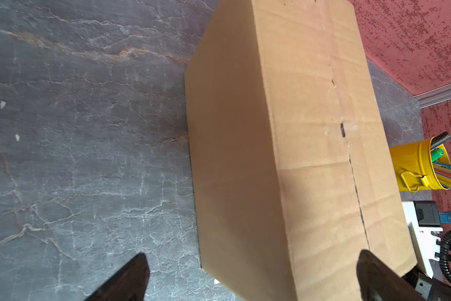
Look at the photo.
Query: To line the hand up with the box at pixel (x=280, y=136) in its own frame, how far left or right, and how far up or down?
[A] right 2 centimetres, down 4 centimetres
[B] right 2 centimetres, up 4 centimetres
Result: B
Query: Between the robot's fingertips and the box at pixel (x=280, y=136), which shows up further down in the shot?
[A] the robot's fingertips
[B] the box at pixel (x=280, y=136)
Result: A
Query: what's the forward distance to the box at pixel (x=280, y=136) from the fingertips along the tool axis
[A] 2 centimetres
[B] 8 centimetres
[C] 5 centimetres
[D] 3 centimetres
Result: C
